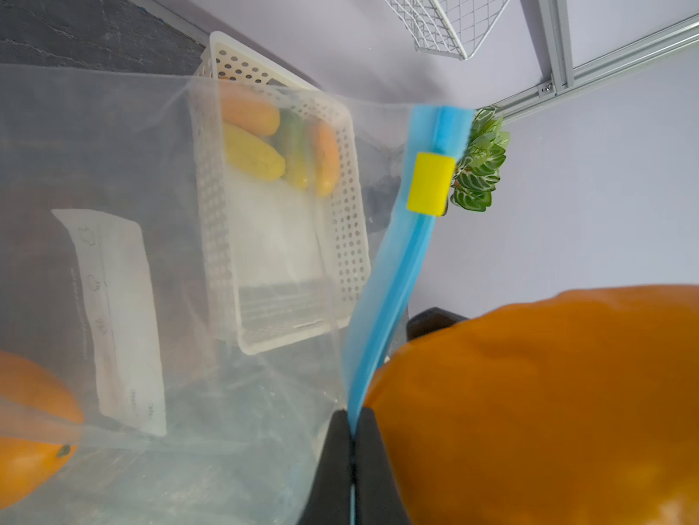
[request] Which is closer to where the photo was taken from, the yellow slider near (430,183) or pixel (522,180)? Use a full sentence.
[reply] Of the yellow slider near (430,183) and pixel (522,180), nearest the camera position is the yellow slider near (430,183).
[request] What's the camera depth reading for pixel (502,257) in centimeters? Use a full sentence.
[reply] The distance between the lens and pixel (502,257) is 68.3 centimeters.
[request] Is pixel (62,70) set back farther from the camera than pixel (680,42)?
[reply] No
